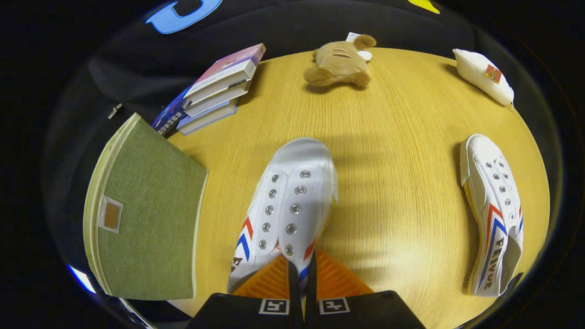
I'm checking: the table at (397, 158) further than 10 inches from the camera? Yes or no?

no

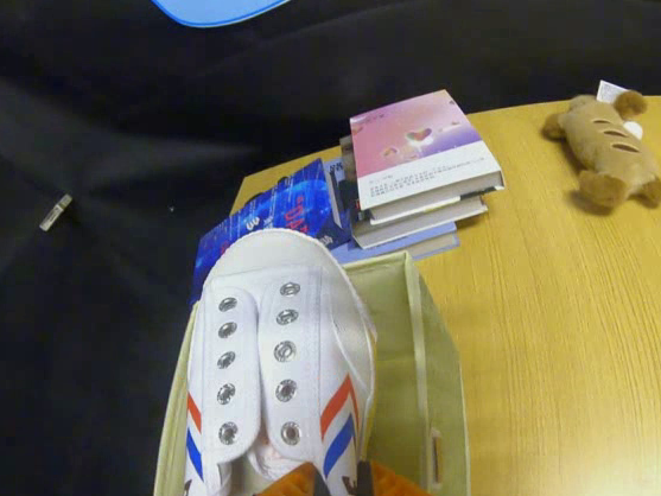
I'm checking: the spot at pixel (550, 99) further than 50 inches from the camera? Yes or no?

no

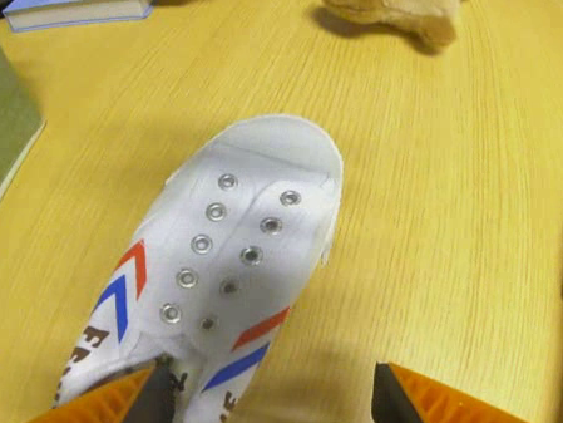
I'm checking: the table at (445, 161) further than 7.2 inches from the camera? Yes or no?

yes

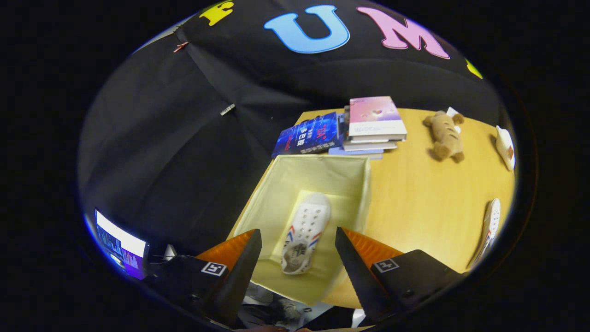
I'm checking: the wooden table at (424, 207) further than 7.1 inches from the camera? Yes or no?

yes

